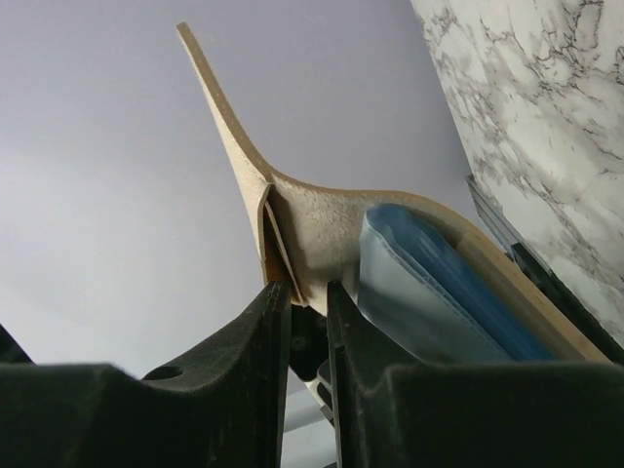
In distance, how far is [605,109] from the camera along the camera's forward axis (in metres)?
0.173

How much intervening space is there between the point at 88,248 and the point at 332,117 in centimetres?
47.6

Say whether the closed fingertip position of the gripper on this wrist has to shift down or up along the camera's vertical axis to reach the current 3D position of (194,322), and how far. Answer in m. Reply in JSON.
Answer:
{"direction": "down", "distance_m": 0.143}

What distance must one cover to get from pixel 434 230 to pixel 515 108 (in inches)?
9.53

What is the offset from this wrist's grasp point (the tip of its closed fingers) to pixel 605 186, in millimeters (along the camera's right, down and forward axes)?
(146, -43, 53)

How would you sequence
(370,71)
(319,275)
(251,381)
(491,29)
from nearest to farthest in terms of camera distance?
1. (251,381)
2. (319,275)
3. (491,29)
4. (370,71)

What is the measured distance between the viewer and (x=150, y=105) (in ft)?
2.047

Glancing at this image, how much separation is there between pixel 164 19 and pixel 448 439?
659 millimetres

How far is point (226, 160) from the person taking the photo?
650mm

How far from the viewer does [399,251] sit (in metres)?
0.093

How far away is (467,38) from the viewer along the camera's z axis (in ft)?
1.082

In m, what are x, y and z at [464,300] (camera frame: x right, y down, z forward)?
(0.032, 0.014, 0.088)

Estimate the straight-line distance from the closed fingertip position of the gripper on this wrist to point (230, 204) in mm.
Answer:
549

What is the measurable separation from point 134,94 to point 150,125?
48 mm

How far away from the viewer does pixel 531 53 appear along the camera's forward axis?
22.3 centimetres

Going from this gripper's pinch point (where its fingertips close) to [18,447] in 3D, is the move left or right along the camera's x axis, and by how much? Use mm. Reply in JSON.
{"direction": "left", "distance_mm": 19}

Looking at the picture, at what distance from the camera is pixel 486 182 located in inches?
19.88

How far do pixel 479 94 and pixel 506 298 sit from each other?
0.325m

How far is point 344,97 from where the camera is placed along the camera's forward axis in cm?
59.8

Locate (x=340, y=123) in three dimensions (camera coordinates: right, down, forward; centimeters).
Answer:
(4.2, -16.0, 61.3)

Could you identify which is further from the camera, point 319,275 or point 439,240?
point 319,275

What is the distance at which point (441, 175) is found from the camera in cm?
63.3

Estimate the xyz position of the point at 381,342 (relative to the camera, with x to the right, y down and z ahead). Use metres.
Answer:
(0.015, 0.023, 0.088)

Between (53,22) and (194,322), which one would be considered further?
(194,322)

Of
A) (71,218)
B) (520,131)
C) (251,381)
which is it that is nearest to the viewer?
(251,381)

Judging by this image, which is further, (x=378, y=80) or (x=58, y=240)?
(x=58, y=240)

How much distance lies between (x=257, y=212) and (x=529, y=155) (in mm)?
248
